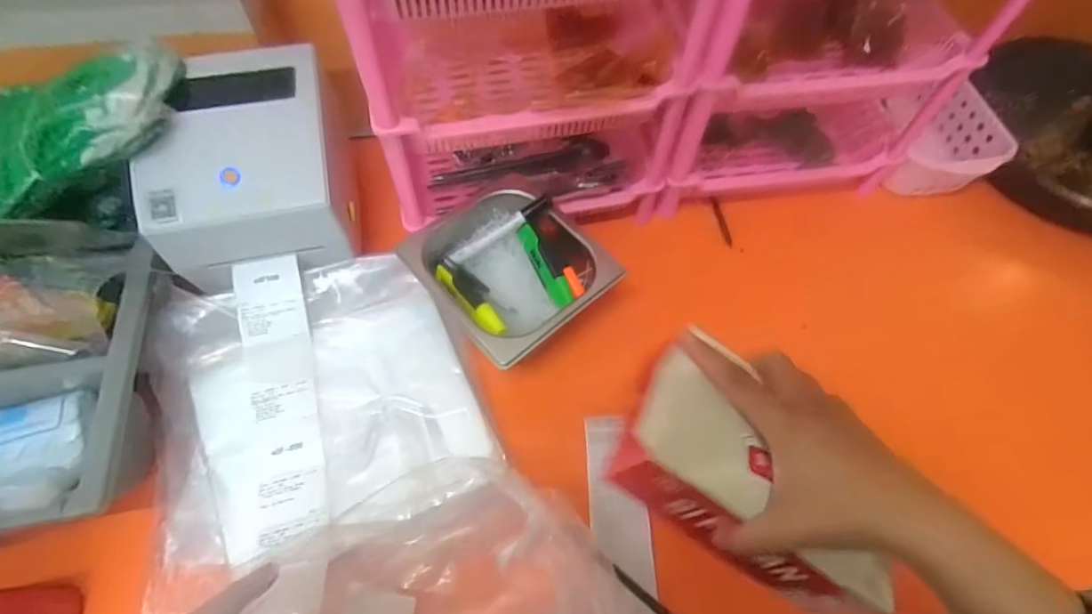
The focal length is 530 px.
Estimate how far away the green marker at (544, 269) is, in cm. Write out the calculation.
Edges: (519, 228), (569, 304)
True size across the line of sight ≈ 9.4 cm
Size in the image = √((569 − 519)² + (304 − 228)²) = 91 px
Depth = focal length × true size ÷ size in the image = 530 × 9.4 ÷ 91 = 54.7 cm
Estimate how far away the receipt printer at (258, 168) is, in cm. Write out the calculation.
Edges: (228, 51), (228, 291)
True size across the line of sight ≈ 24.3 cm
Size in the image = 291 − 51 = 240 px
Depth = focal length × true size ÷ size in the image = 530 × 24.3 ÷ 240 = 53.7 cm
